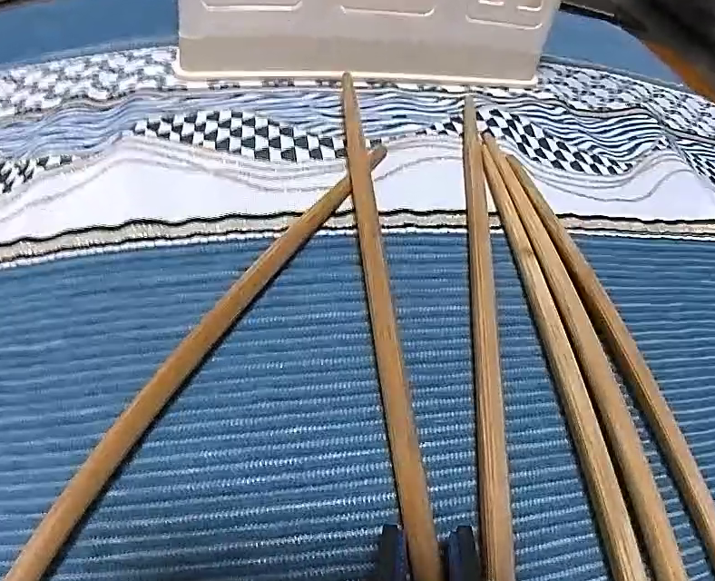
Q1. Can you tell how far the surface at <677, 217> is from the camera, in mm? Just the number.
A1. 224

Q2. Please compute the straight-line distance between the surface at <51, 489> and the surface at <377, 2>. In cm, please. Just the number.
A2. 23.3

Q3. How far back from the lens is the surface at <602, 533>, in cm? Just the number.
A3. 12.0

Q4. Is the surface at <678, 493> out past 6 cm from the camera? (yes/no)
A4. yes

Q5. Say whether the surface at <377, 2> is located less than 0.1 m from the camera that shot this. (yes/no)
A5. no

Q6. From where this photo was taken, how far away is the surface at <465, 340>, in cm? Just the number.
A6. 16.0

